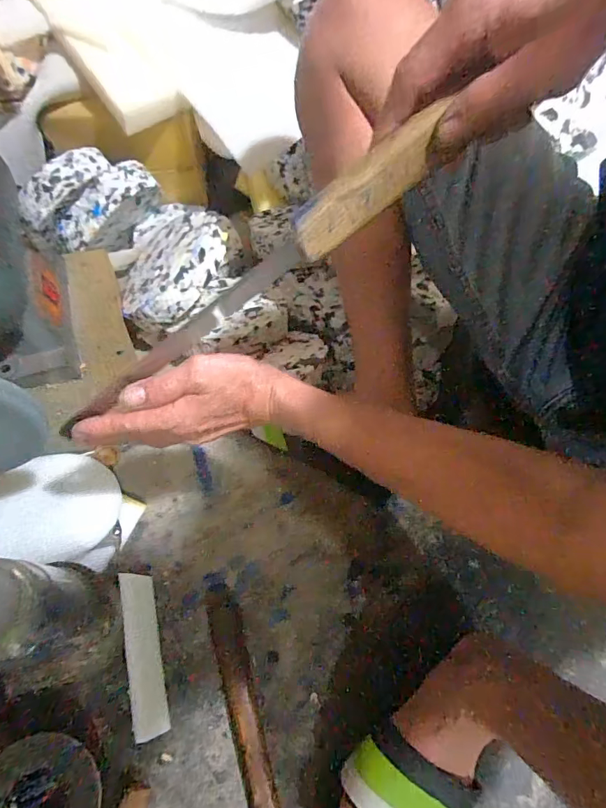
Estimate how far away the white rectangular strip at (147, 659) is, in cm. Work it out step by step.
Edge pixels: (136, 573), (153, 739)
Actual span ~ 17.4 cm
Span in the image = sqrt((153 - 136)**2 + (739 - 573)**2) = 167 px
Focal length ~ 430 px
Depth = focal length * actual span / span in the image = 430 * 17.4 / 167 = 44.8 cm
